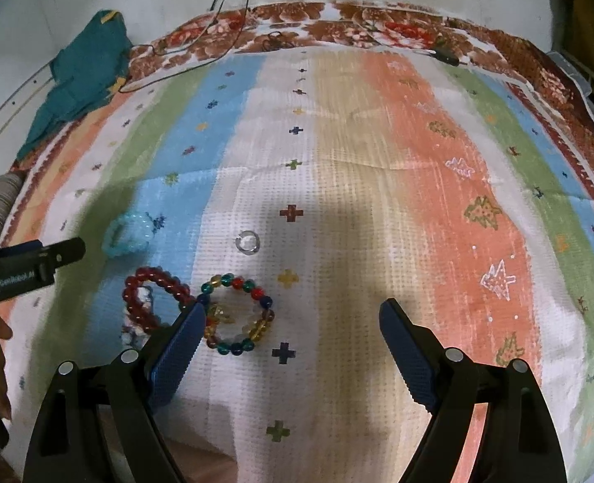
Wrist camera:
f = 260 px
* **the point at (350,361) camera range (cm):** 15.7
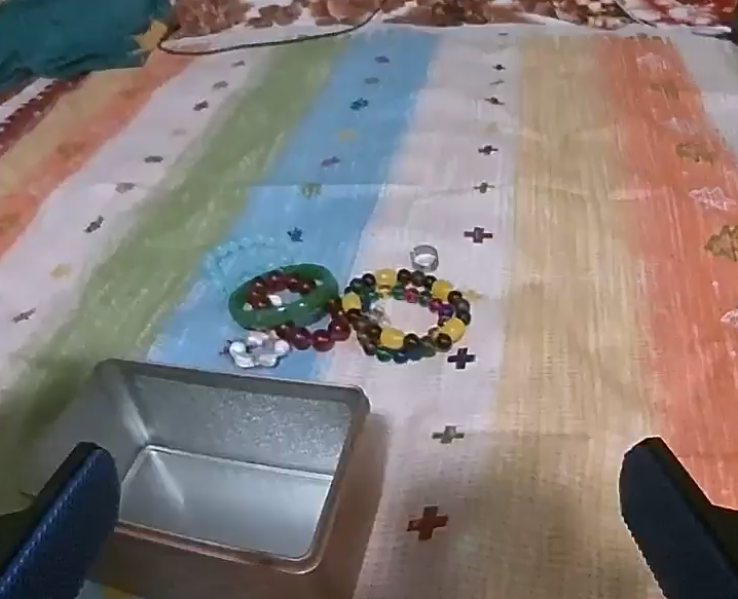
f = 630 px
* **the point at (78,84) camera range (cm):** 82.9
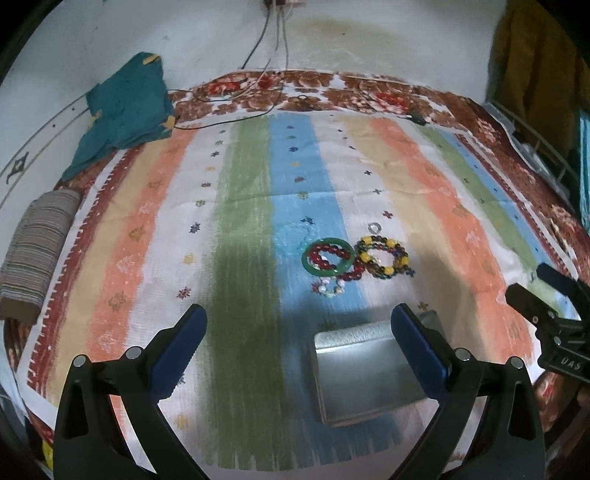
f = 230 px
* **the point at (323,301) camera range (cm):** 28.6
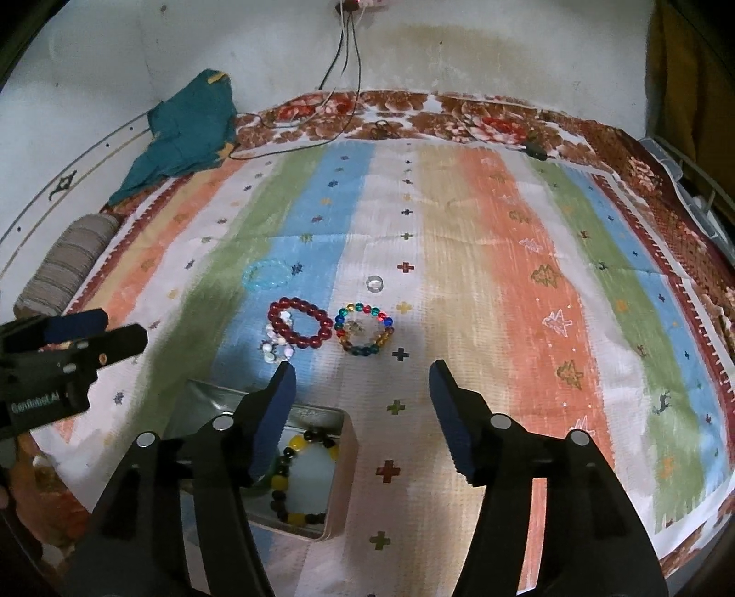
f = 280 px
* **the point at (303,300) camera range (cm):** 32.7
